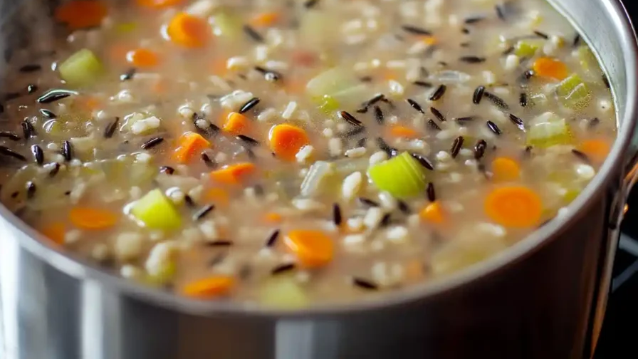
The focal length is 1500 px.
From the image, the width of the diced celery piece at (399, 176) is estimated at 1.5 centimeters.
Measured from the camera, the carrot slice at (513, 206) is 51.4 centimeters away.
The estimate for the length of the carrot slice at (513, 206) is 2.0 centimeters.
